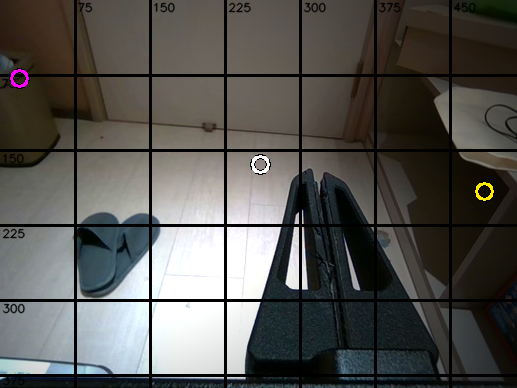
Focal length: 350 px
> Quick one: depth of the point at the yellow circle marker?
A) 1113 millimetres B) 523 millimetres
A)
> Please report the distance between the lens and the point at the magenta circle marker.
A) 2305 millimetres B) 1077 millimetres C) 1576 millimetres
B)
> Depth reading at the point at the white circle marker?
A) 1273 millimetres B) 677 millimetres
A)
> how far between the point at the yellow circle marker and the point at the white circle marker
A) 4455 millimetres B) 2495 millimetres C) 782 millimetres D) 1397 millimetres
C)
